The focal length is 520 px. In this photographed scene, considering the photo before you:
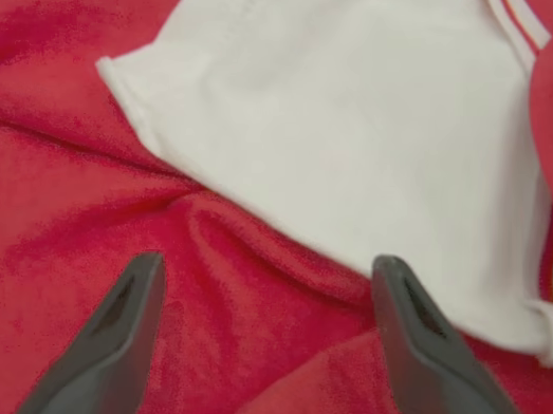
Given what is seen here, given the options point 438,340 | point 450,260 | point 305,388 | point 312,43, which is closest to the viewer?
point 438,340

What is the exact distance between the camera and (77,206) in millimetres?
133

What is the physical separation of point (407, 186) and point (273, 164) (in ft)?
0.120

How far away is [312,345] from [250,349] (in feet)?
0.051

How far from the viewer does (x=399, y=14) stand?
0.538 feet

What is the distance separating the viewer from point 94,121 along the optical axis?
0.472 feet

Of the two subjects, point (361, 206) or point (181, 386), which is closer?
point (181, 386)

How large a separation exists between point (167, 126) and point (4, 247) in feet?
0.174

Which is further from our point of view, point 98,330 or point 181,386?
point 181,386

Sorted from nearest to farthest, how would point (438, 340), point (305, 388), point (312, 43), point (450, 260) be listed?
point (438, 340) < point (305, 388) < point (450, 260) < point (312, 43)

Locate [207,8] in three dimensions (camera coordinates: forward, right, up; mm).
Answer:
(163, -21, 61)

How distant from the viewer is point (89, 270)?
5.06 inches

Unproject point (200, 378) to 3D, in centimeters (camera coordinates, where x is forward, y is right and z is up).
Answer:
(11.5, -1.7, -3.9)

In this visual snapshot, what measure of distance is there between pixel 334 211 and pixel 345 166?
1.5 cm

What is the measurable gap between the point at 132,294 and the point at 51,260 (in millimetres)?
48

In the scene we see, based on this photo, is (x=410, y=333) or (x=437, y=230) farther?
(x=437, y=230)

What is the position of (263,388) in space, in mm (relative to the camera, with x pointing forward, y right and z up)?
(113, -3, -40)

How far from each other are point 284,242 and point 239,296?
18mm

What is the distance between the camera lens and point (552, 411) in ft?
0.399

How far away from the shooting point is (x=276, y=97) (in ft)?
0.502

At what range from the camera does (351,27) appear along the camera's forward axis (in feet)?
0.529

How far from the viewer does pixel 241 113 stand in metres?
0.149

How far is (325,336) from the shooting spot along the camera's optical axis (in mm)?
125
